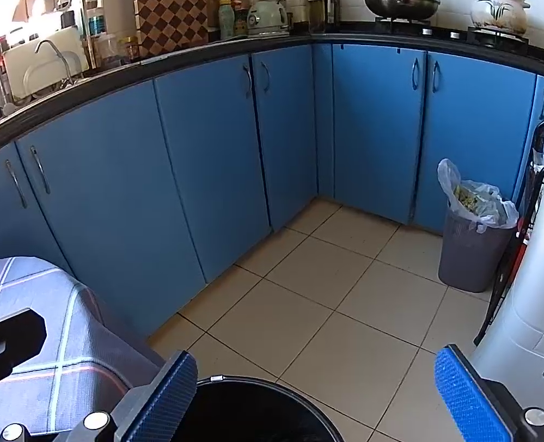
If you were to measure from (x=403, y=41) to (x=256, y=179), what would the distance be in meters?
0.720

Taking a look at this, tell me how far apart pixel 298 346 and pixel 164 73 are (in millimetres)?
851

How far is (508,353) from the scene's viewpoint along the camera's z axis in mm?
503

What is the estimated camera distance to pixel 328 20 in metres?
1.473

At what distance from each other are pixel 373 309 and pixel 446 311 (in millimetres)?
251

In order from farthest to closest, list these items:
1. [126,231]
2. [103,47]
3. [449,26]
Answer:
[449,26], [103,47], [126,231]

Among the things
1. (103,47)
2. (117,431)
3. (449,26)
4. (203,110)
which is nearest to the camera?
(117,431)

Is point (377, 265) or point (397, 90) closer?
point (397, 90)

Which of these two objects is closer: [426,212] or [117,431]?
[117,431]

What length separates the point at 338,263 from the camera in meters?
1.221

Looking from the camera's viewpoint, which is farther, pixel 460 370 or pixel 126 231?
pixel 126 231

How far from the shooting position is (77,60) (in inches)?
36.72

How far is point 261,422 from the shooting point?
33.8cm

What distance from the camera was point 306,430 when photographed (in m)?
0.288

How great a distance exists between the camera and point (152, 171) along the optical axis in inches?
33.46

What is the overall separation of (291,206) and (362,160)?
35.2 cm

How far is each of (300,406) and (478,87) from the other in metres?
1.081

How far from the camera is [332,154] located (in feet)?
4.610

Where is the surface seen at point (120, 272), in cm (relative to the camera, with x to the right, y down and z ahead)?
(-41.9, 13.1, 84.6)

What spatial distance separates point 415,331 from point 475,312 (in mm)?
236

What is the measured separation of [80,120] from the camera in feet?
2.121

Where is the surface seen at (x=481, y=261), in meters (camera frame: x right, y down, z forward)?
(0.670, 0.118, 0.921)

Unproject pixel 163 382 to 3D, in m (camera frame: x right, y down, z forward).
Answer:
(-0.035, 0.048, 0.090)
